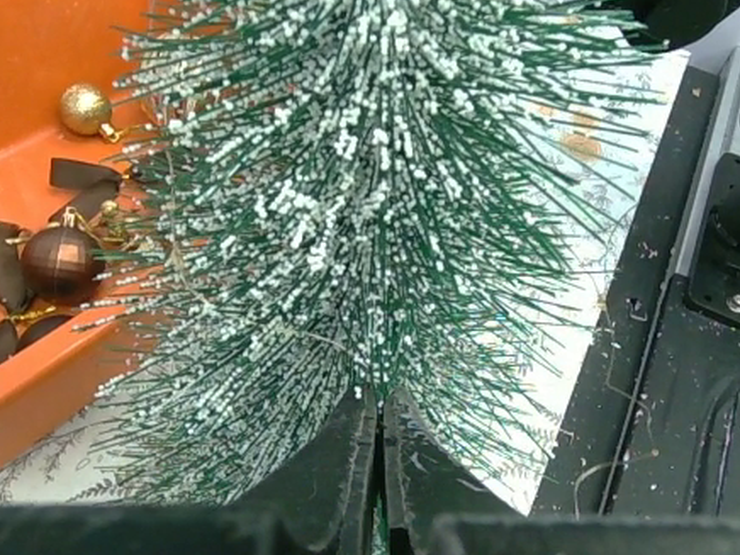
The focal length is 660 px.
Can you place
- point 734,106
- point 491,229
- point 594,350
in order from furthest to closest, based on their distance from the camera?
point 734,106 → point 594,350 → point 491,229

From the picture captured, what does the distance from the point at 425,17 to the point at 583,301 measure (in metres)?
0.406

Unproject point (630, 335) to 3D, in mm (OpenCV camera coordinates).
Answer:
(189, 42, 473)

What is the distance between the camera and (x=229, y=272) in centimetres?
13.5

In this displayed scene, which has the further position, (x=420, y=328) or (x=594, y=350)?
(x=594, y=350)

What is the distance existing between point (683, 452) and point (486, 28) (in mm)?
380

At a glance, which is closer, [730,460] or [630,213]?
[730,460]

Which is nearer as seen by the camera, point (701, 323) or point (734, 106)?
point (701, 323)

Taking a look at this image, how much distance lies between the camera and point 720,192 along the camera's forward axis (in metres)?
0.553

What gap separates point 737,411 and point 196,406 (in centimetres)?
40.4

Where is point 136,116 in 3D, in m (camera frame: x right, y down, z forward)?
(-0.186, -0.128, 0.540)

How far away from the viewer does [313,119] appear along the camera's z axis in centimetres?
11.5

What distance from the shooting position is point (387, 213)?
0.120m

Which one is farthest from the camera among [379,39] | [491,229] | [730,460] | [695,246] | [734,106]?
[734,106]

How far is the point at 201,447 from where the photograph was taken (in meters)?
0.159

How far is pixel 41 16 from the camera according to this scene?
0.484 meters

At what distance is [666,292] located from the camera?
1.627 feet

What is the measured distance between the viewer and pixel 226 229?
130 mm

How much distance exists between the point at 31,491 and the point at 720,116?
0.664 metres

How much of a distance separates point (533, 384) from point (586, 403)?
0.127 ft

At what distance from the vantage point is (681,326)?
0.473 m

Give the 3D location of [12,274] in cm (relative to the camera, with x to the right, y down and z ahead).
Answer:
(-22.3, -0.2, 41.6)
